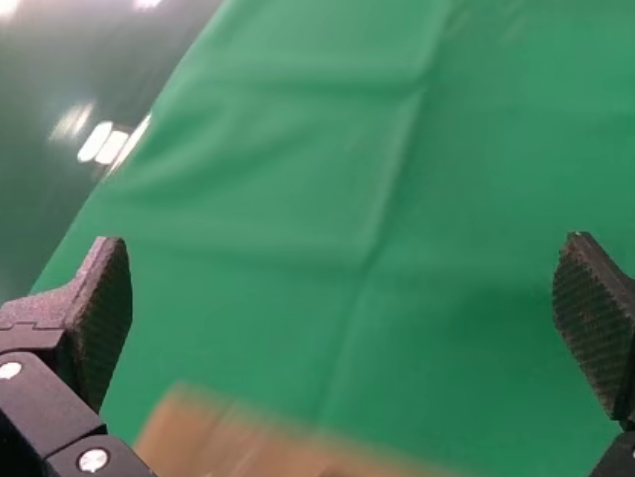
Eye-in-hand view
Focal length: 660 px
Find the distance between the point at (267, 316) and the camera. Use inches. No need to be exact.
21 inches

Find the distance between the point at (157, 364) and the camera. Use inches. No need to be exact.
20 inches

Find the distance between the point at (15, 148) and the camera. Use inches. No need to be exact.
26 inches

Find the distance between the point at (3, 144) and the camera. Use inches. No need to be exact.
27 inches

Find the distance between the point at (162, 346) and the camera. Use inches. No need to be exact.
20 inches

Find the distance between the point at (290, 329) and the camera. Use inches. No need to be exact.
20 inches

